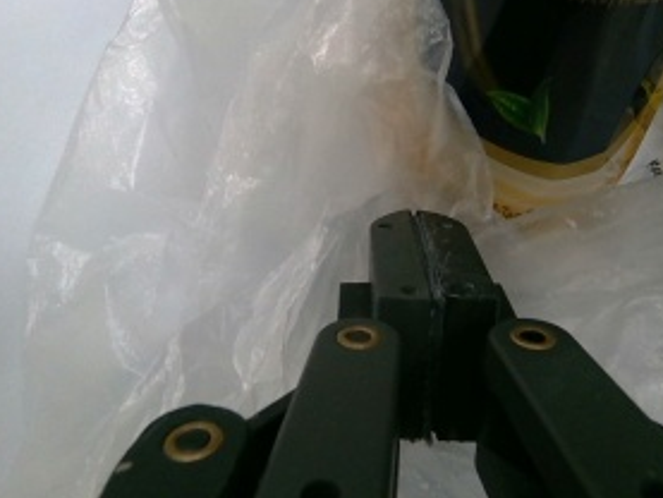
**Question:** Estimate the true distance between point (499, 49) and point (240, 46).
**Answer:** around 92 mm

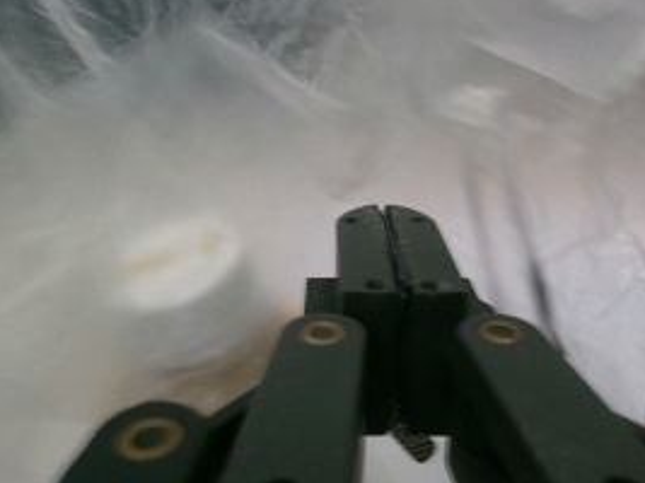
**Question:** Estimate the true distance between point (419, 312) and point (303, 365).
**Answer:** around 20 mm

